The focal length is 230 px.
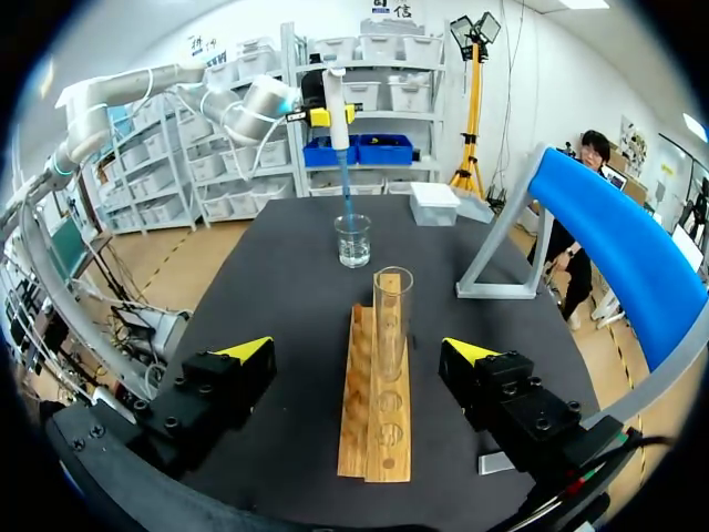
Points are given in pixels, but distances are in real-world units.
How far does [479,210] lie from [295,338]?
1.704 ft

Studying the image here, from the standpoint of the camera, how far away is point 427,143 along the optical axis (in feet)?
6.76

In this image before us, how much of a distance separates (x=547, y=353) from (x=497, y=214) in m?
2.32

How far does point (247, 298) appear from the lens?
0.38 metres

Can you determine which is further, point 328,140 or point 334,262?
point 328,140

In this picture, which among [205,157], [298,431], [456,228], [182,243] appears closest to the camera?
[298,431]

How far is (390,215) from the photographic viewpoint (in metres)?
0.59

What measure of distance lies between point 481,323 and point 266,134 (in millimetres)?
603

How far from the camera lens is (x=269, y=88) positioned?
1.302 ft

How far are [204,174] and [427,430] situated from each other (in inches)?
95.23

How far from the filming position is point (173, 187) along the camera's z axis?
189.3 centimetres

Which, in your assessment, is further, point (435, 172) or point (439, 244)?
point (435, 172)

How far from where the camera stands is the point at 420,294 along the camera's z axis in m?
0.38

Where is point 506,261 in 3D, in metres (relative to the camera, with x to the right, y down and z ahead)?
(0.320, 0.005, 0.435)

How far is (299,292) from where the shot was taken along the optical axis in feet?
1.30

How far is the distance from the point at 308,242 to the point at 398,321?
1.345 feet

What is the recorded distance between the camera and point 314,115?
0.28m

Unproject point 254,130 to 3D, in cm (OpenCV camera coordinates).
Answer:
(-24.9, -30.5, 45.6)

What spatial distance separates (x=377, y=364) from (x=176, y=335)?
109.5 cm

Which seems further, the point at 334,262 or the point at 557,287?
the point at 557,287

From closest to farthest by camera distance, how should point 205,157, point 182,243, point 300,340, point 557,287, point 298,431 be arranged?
1. point 298,431
2. point 300,340
3. point 557,287
4. point 205,157
5. point 182,243

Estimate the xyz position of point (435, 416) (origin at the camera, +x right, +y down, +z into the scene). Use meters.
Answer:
(0.091, 0.188, 0.221)

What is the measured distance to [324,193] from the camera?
75.71 inches
